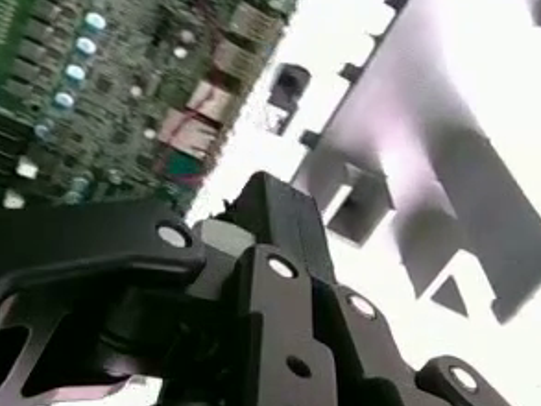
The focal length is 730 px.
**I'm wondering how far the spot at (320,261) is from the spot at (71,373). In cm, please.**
5.5

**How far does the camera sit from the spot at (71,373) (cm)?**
10.8

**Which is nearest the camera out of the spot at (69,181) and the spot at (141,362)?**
spot at (141,362)

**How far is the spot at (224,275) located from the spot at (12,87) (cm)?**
25.9

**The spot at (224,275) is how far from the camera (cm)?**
12.2

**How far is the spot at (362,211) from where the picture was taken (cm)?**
37.6

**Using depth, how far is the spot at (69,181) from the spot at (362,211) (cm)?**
15.1

